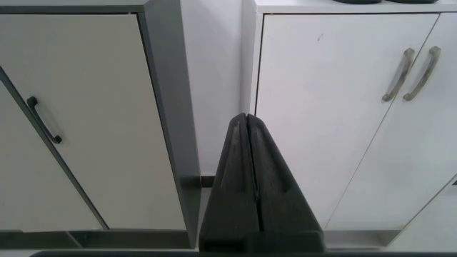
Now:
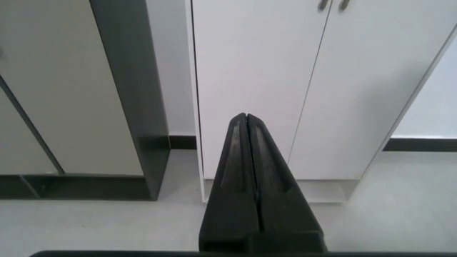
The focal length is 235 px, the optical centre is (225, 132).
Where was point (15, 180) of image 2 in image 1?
[60, 234]
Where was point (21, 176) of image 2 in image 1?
[67, 232]
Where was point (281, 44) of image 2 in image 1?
[342, 128]
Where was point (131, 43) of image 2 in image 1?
[181, 113]
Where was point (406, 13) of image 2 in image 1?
out of view
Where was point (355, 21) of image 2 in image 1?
[421, 108]
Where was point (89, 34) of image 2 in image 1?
[152, 125]
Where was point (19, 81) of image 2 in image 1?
[77, 161]
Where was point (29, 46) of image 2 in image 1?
[91, 134]
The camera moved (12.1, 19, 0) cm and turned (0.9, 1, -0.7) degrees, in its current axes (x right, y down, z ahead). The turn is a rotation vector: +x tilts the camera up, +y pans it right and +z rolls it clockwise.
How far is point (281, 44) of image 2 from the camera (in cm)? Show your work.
Match in image 1: (342, 128)
Lens distortion: small
With the camera's turn undone = (342, 128) rotated by (-0.9, -1, 0.7) degrees = (337, 133)
Shift in y = 133 - 44 = 89 px
Pixels from centre = 133 - 132 = 1 px
Depth = (focal length · move down - pixels from centre · move ahead) / shift = (235 · 19 - 1 · 0) / 89 = (4465 - 0) / 89 = 4465 / 89 = 50.2 cm
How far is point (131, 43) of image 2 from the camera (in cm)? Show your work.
Match in image 1: (181, 113)
Lens distortion: small
With the camera's turn undone = (181, 113) rotated by (-0.9, -1, 0.7) degrees = (177, 116)
Shift in y = 116 - 43 = 73 px
Pixels from centre = 116 - 132 = -16 px
Depth = (focal length · move down - pixels from centre · move ahead) / shift = (235 · 19 - (-16) · 0) / 73 = (4465 - 0) / 73 = 4465 / 73 = 61.2 cm
